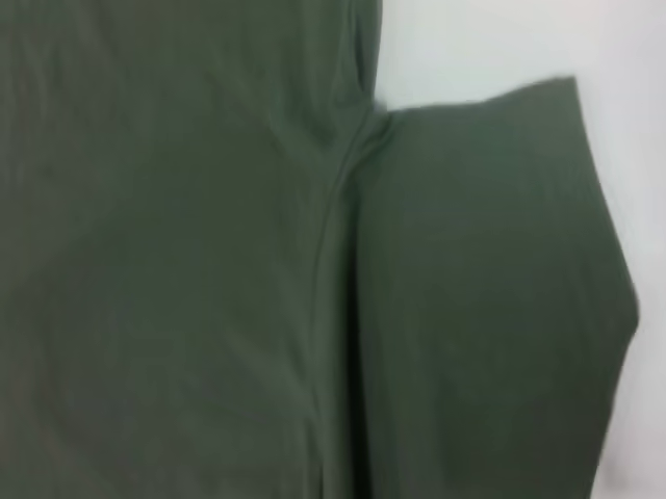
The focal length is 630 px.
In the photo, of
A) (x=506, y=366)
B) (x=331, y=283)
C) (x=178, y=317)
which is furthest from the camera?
(x=178, y=317)

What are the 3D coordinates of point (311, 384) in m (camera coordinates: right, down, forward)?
(-0.012, 0.057, 0.270)

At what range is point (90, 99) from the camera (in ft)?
1.226

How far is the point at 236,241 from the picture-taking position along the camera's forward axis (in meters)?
0.305

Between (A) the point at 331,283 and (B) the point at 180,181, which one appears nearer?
(A) the point at 331,283

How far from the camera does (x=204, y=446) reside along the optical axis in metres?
0.293

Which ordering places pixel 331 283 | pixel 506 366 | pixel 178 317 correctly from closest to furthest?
pixel 506 366 → pixel 331 283 → pixel 178 317

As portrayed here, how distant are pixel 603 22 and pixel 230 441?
0.767 feet

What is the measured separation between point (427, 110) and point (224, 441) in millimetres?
173

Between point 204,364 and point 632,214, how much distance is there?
19.6 centimetres

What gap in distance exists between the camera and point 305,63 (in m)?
0.305

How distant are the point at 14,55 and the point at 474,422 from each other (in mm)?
374

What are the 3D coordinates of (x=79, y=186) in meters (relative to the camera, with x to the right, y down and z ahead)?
(-0.149, -0.037, 0.364)

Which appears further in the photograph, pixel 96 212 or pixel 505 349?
pixel 96 212

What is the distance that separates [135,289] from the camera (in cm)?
33.0

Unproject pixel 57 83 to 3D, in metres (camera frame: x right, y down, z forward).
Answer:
(-0.173, -0.103, 0.391)

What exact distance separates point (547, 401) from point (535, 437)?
1.3 cm

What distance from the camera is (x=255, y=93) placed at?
1.038 feet

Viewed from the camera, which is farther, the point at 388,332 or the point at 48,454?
the point at 48,454

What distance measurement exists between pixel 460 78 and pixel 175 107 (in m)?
0.157

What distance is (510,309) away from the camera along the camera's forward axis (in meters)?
0.239

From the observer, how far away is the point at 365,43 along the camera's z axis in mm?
287

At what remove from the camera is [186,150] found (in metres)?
0.331
